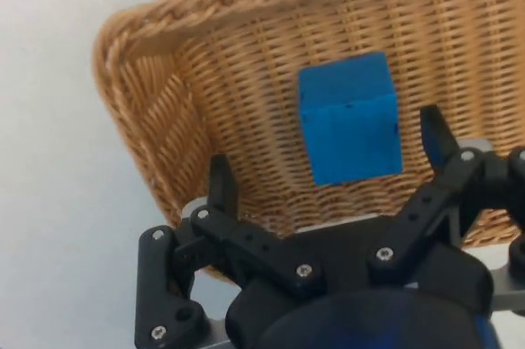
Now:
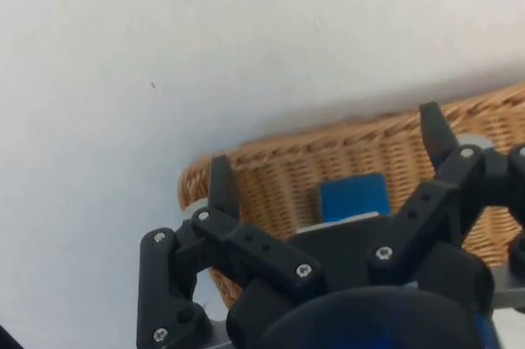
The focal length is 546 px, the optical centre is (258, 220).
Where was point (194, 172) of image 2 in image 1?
[109, 36]
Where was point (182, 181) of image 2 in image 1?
[94, 48]
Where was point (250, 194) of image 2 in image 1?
[206, 92]
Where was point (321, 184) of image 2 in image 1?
[300, 71]
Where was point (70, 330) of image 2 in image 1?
[7, 291]
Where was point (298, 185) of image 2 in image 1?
[269, 76]
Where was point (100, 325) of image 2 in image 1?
[41, 283]
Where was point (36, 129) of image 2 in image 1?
out of view
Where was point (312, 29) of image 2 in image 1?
out of view
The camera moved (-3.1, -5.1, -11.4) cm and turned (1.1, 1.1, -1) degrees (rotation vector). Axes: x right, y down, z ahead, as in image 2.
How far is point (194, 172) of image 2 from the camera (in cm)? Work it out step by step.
In image 1: (109, 36)
Lens distortion: small
Without the rotation = (109, 36) rotated by (-1.1, -1.1, 1) degrees = (102, 44)
Parallax in y = 44 - 172 = -128 px
Pixels from centre = 44 - 220 = -176 px
Depth = (focal length × move down - pixels from centre × move ahead) / parallax = (546 × (-5.1) - (-176) × (-11.4)) / (-128) = (-2784.6 - 2006.4) / (-128) = -4791 / (-128) = 37.4 cm
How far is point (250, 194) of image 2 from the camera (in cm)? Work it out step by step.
In image 1: (206, 92)
Lens distortion: small
Without the rotation = (206, 92) rotated by (-1.1, -1.1, 1) degrees = (198, 102)
Parallax in y = 102 - 194 = -92 px
Pixels from centre = 102 - 220 = -118 px
Depth = (focal length × move down - pixels from centre × move ahead) / parallax = (546 × (-5.1) - (-118) × (-11.4)) / (-92) = (-2784.6 - 1345.2) / (-92) = -4129.8 / (-92) = 44.9 cm
